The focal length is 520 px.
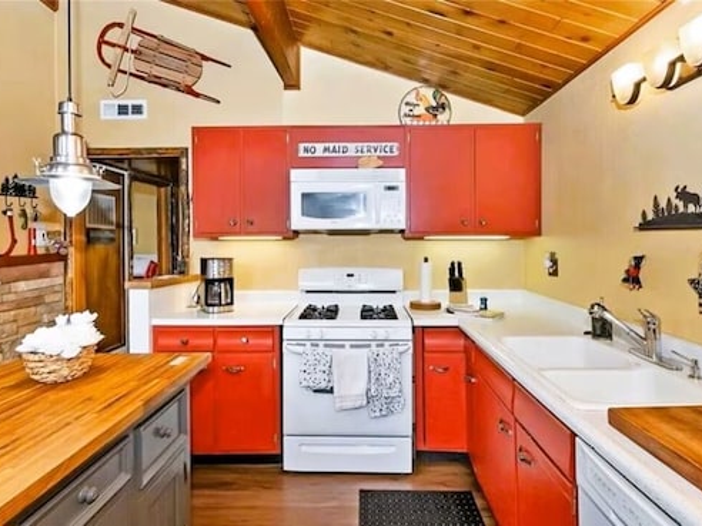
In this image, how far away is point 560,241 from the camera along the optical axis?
306 centimetres

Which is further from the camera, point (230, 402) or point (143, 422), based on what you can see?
point (230, 402)

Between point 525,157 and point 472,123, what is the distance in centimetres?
51

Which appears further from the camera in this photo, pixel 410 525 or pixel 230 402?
pixel 230 402

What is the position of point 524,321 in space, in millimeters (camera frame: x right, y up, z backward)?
(1016, -342, -3037)

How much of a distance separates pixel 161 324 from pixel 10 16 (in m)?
2.33

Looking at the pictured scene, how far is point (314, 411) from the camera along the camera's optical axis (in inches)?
121

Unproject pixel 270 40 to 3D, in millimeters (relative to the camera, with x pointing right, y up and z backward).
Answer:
(-436, 1208, -2856)

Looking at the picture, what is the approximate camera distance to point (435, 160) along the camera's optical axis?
341cm

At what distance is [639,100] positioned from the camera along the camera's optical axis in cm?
210

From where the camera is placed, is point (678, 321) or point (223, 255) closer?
point (678, 321)

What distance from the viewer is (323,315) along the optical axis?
128 inches

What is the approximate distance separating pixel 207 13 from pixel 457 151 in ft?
6.88

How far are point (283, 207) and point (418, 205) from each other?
2.93 feet

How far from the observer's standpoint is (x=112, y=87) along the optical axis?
3.89 meters

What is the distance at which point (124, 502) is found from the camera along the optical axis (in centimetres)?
150

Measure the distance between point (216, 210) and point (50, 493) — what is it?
251 centimetres

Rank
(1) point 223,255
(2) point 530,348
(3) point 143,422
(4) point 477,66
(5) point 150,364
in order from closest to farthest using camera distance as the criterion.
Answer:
(3) point 143,422
(5) point 150,364
(2) point 530,348
(4) point 477,66
(1) point 223,255

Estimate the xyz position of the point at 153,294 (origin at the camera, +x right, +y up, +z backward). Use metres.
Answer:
(-1.19, -0.19, -3.19)

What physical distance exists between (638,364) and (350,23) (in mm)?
2416

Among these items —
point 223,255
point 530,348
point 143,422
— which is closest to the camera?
point 143,422

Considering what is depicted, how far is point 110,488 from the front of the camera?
4.66 ft

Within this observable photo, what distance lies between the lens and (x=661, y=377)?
5.72 ft
